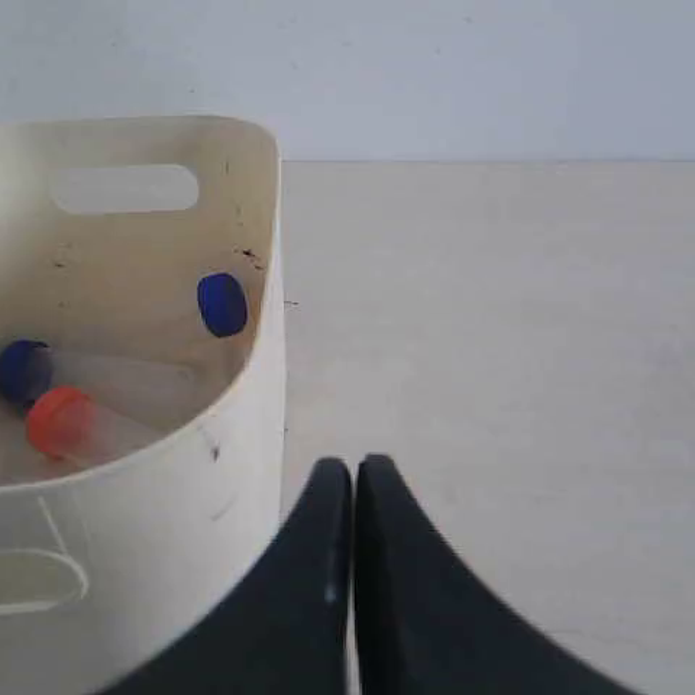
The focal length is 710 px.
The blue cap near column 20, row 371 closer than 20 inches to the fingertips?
yep
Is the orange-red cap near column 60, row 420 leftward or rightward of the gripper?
left
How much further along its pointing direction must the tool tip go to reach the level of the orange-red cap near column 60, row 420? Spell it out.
nine inches
